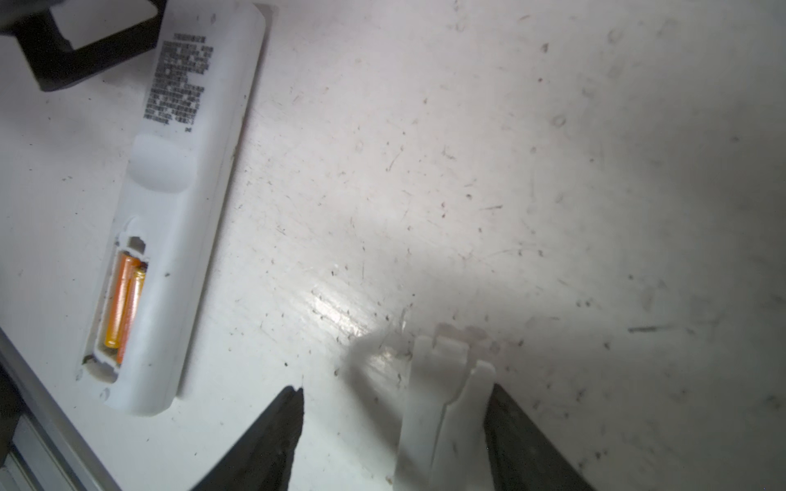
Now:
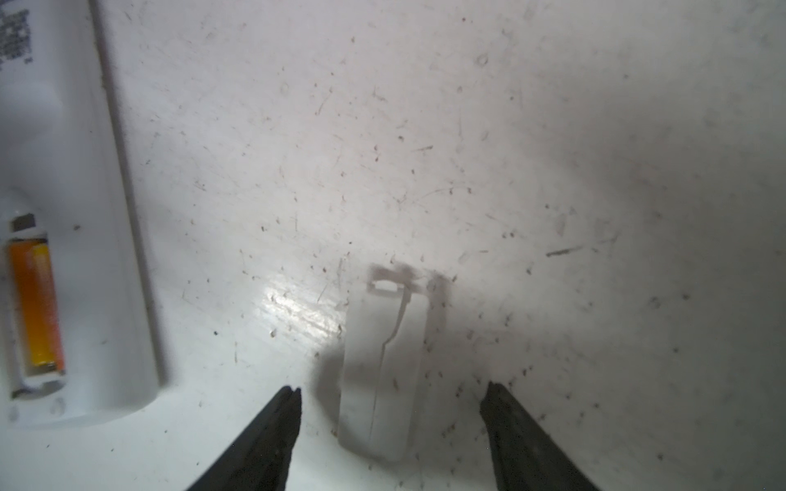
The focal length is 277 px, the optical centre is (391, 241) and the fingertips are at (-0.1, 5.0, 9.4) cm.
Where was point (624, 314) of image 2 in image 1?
[728, 410]
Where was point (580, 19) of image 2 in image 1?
[677, 77]
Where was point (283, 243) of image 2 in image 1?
[350, 288]
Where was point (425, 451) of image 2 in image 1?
out of view
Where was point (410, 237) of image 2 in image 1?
[475, 295]
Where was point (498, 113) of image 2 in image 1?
[575, 175]
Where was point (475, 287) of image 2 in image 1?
[543, 355]
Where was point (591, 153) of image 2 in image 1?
[688, 223]
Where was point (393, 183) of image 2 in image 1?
[459, 240]
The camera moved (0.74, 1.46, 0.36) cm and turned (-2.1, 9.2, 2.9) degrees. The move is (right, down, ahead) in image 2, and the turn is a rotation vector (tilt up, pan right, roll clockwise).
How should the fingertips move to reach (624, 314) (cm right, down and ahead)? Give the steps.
In image 1: (728, 410)
Lens distortion: small, but non-square pixels can throw off triangulation
Depth ≈ 9.1 cm
Right of the camera = (x - centre x) × depth / focal length = (624 - 391) × 9.1 / 277 = 7.7 cm
Down from the camera = (y - centre y) × depth / focal length = (314 - 241) × 9.1 / 277 = 2.4 cm
Offset = (right, down, depth) - fingertips = (7.7, 2.4, 9.1) - (-0.1, 5.0, 9.4) = (7.8, -2.6, -0.3) cm
Between the fingers? no
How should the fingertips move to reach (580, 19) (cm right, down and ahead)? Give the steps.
In image 1: (677, 77)
Lens distortion: small
Corrected for the turn = (677, 77) rotated by (2.1, -9.2, -2.9) degrees = (595, 74)
Disparity in y = 74 - 19 = 55 px
Pixels from centre = 74 - 241 = -167 px
Depth = (focal length × move down - pixels from centre × move ahead) / disparity = (277 × 1.46 - (-167) × 0.36) / 55 = (404.42 - (-60.12)) / 55 = 464.54 / 55 = 8.4 cm
Right of the camera ≈ 5.8 cm
Down from the camera ≈ -6.4 cm
Offset = (right, down, depth) - fingertips = (5.8, -6.4, 8.4) - (-0.1, 5.0, 9.4) = (5.9, -11.4, -1.0) cm
Between the fingers? no
